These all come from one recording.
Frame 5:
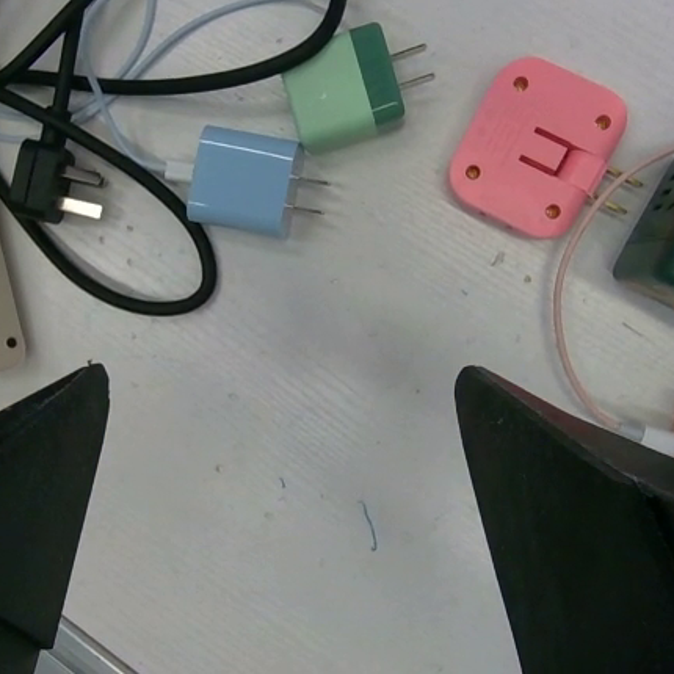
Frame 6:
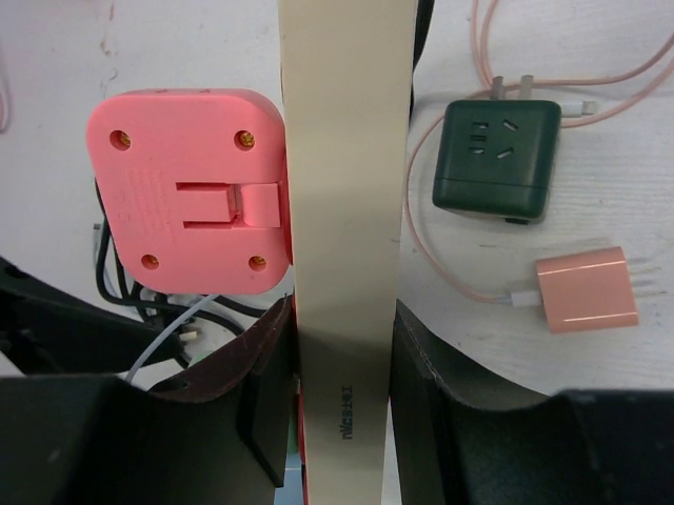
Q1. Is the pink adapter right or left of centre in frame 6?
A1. left

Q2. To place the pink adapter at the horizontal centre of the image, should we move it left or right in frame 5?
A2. left

